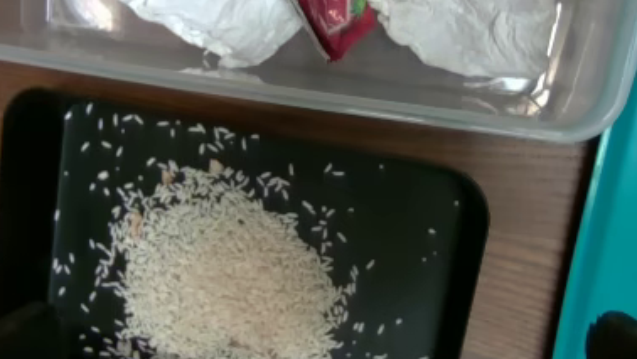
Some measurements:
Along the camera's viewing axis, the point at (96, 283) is 0.357 m out.
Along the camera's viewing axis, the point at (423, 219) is 0.303 m out.
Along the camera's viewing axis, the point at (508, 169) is 0.290 m out.
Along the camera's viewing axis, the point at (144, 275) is 0.347 m out.
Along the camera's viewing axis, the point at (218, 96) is 0.318 m out.
